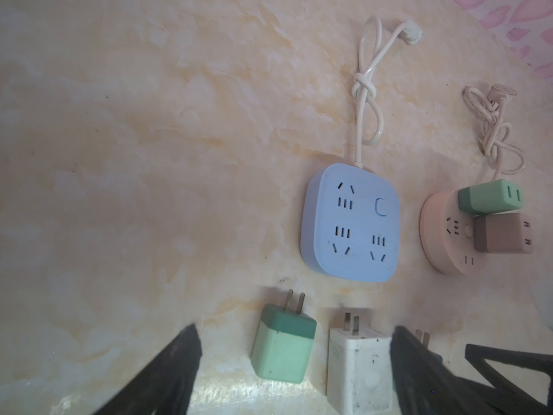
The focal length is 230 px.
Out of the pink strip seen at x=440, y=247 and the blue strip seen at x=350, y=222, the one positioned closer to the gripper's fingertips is the blue strip.
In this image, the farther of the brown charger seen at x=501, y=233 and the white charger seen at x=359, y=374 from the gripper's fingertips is the brown charger.
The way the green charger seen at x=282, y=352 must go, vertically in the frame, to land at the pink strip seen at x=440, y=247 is up.
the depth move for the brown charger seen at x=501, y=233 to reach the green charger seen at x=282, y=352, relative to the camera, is closer
